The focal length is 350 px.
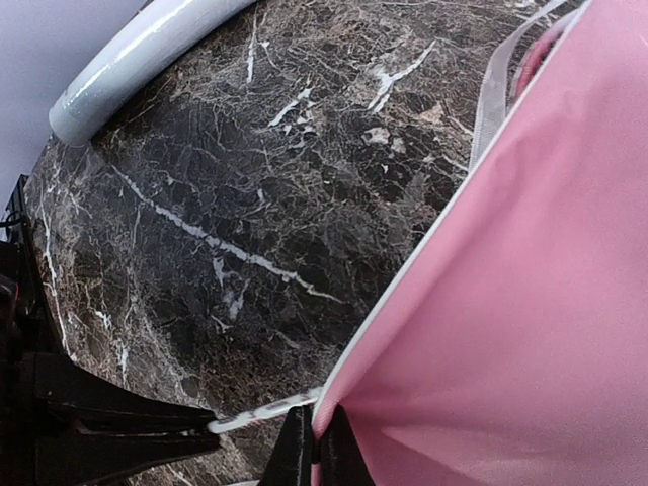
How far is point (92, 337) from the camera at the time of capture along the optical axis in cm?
26.8

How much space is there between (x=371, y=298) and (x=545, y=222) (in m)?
0.096

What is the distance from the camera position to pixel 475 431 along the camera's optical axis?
4.94 inches

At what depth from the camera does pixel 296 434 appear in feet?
0.247

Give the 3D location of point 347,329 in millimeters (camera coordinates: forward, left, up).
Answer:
(178, -17, -45)

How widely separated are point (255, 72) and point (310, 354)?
0.215m

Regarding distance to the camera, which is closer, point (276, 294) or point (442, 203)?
point (442, 203)

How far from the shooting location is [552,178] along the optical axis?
0.461ft

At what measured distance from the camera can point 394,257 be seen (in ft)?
0.583

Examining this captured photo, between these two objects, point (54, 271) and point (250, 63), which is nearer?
point (250, 63)

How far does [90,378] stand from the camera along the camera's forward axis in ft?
0.361

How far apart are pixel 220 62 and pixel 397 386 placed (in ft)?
0.957

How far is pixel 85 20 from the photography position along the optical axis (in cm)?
39.6

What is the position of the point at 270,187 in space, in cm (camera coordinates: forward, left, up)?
(21.9, 2.8, 3.6)

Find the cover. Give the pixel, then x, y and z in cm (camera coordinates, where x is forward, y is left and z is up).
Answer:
(527,285), at (13.5, -9.5, -1.8)

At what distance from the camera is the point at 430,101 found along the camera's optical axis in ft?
0.617

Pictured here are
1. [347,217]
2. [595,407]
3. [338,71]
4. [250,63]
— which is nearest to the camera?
[595,407]

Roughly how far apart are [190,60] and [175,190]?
0.487 feet
